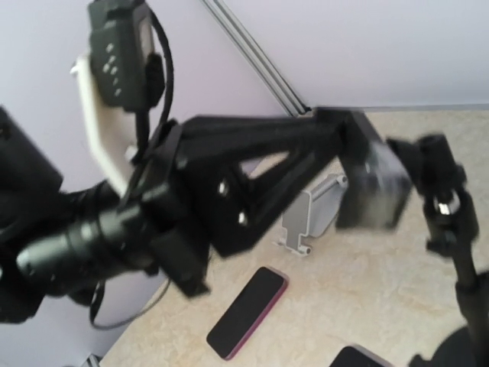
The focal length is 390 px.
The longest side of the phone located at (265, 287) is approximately 149 mm.
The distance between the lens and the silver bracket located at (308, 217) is 567 mm.
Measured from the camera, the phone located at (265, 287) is 570 mm away.
